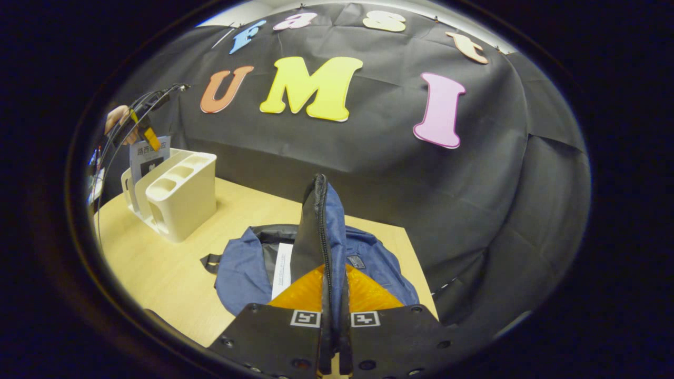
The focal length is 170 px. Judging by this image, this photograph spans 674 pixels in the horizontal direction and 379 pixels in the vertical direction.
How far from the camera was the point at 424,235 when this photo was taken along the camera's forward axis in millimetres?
588

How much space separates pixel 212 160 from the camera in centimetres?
38.2

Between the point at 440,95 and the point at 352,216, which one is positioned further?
the point at 352,216

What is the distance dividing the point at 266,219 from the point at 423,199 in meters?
0.519

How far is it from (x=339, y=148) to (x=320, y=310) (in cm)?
52.7

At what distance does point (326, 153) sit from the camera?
544 mm

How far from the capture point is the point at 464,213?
49.8cm

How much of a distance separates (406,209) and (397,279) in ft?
1.092

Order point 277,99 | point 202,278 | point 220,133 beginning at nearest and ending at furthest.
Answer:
point 202,278 → point 277,99 → point 220,133

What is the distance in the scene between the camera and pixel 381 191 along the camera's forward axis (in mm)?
562

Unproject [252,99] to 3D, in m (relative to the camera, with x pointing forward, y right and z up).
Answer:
(0.520, -0.328, 0.485)

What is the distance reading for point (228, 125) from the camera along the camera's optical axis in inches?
22.46

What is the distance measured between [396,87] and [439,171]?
1.122 ft

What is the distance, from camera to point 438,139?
42.6cm

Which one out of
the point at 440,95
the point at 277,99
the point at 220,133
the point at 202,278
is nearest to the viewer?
the point at 202,278

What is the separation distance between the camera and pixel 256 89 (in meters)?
0.501

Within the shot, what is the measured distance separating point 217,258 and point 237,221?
0.179 meters

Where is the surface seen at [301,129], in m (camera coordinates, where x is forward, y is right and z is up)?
(0.533, -0.107, 0.294)

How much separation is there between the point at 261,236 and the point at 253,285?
0.159 m

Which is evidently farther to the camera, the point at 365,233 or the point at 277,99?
the point at 277,99

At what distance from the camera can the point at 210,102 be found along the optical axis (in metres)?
0.504

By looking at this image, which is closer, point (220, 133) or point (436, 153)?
point (436, 153)

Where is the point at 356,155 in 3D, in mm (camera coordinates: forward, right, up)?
(523, 73, 178)
